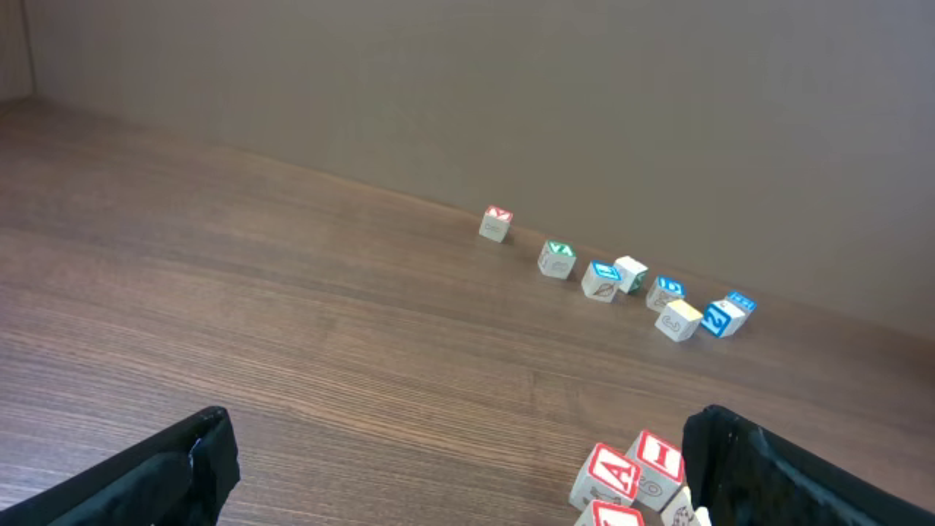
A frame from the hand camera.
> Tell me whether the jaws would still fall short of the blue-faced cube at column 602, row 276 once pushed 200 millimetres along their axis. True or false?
True.
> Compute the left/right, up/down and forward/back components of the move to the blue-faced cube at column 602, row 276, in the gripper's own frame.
Right by 143 millimetres / down by 162 millimetres / forward by 379 millimetres.
